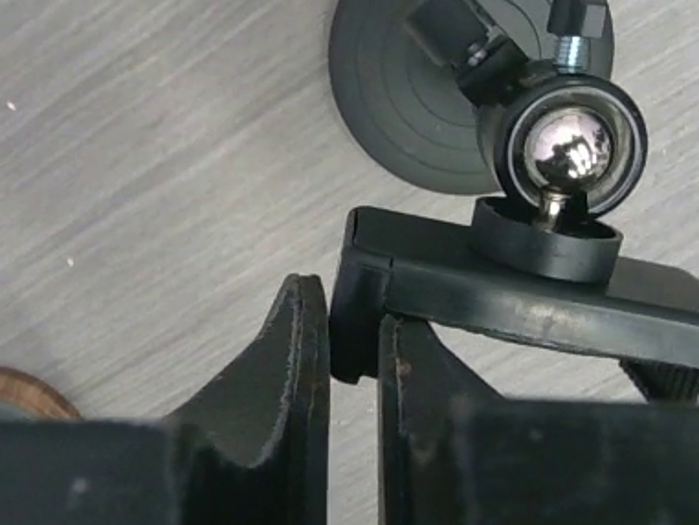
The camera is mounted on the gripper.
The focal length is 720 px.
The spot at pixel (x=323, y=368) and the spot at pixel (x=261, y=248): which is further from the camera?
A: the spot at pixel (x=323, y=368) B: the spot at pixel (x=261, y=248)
B
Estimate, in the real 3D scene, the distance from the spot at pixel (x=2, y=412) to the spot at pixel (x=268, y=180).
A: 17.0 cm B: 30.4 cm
A
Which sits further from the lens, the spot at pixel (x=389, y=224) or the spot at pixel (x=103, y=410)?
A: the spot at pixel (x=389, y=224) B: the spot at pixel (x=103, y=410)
B
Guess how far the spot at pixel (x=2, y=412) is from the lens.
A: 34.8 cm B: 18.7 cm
A
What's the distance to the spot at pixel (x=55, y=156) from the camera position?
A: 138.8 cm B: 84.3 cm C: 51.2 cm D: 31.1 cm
D
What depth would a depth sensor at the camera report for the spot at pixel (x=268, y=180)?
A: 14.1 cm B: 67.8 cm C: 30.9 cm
C
